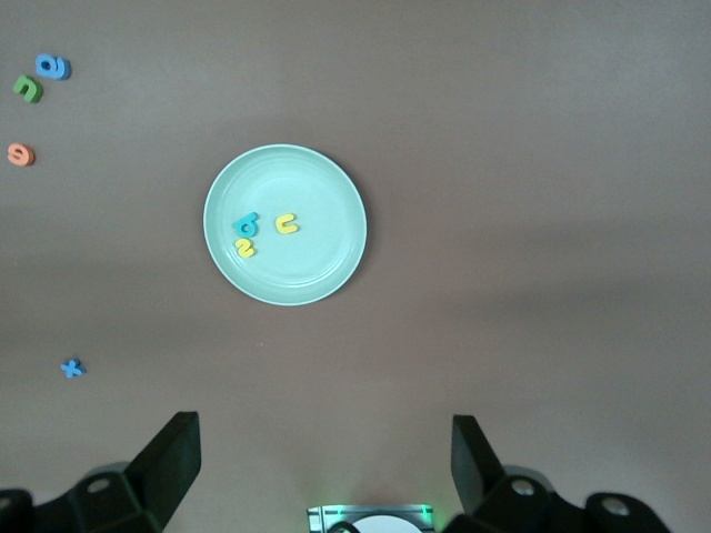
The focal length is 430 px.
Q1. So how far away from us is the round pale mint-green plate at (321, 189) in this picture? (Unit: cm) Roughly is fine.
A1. Around 53 cm.

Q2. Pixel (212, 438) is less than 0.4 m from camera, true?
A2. No.

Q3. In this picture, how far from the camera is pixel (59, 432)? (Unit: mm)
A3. Around 652 mm.

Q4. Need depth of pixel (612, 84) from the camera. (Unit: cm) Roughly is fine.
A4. Around 48 cm.

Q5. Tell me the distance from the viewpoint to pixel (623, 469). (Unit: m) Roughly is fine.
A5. Around 0.63 m.

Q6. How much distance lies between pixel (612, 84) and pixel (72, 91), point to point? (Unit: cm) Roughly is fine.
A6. Around 63 cm.

